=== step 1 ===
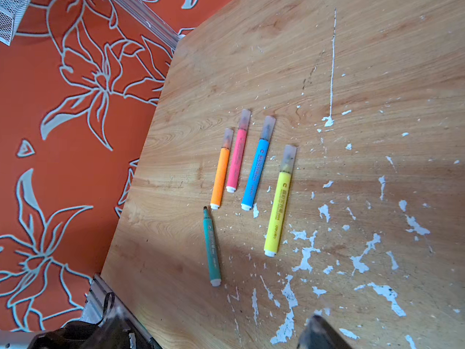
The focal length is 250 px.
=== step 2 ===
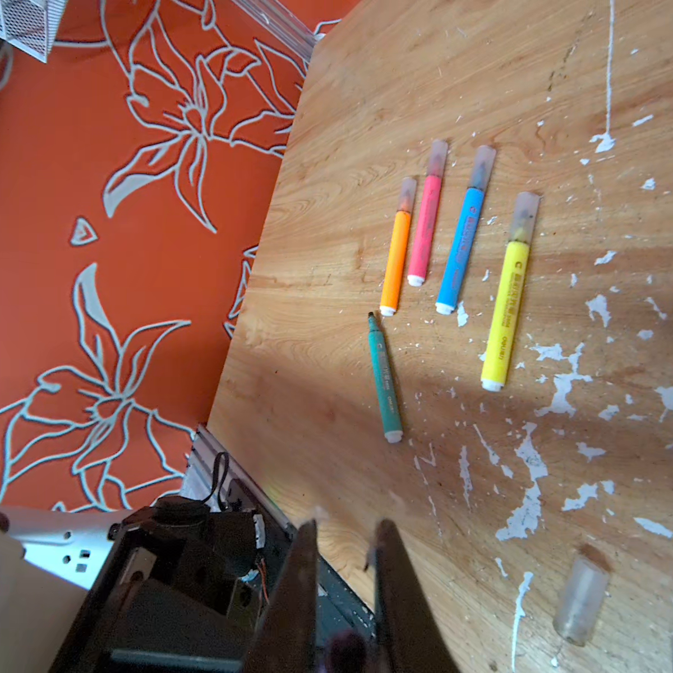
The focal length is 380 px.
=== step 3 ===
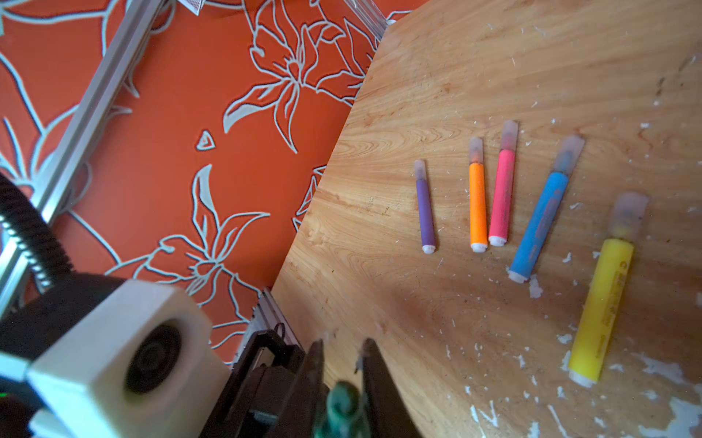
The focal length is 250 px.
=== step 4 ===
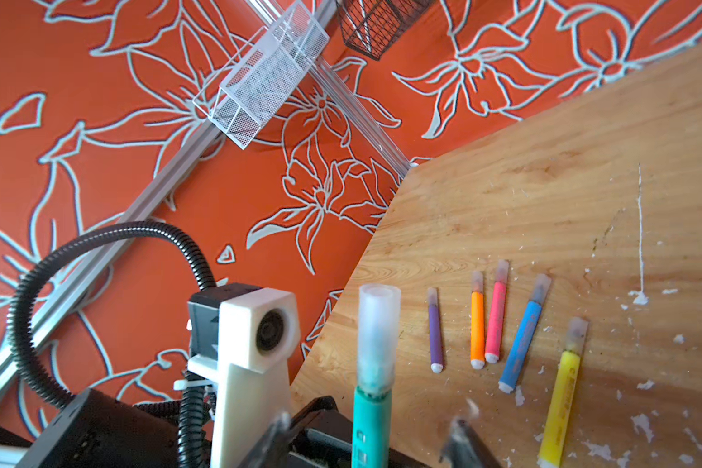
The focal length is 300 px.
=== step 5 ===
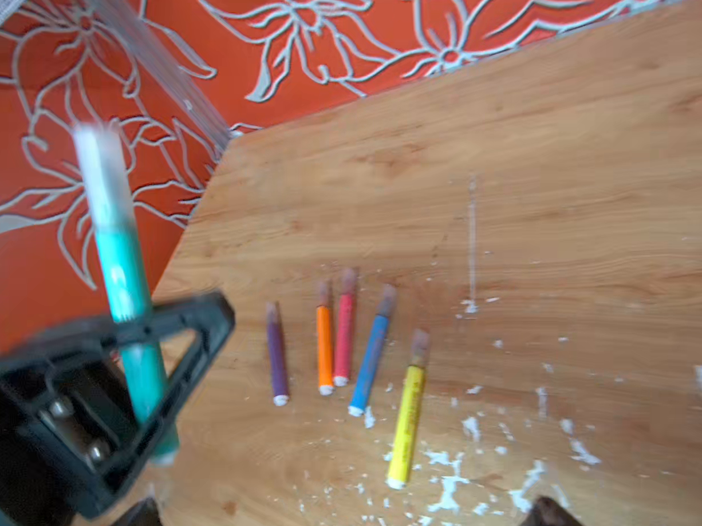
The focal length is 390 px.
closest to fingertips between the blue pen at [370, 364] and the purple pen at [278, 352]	blue pen
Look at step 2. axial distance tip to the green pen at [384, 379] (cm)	21.7
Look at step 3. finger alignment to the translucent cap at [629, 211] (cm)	right by 21.2 / up by 0.6
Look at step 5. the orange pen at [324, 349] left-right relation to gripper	left
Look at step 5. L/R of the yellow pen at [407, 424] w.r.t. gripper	right
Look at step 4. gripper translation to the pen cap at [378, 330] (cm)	right by 0.5 / up by 1.9 / forward by 2.5
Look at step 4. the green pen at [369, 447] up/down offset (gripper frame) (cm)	down by 2.4
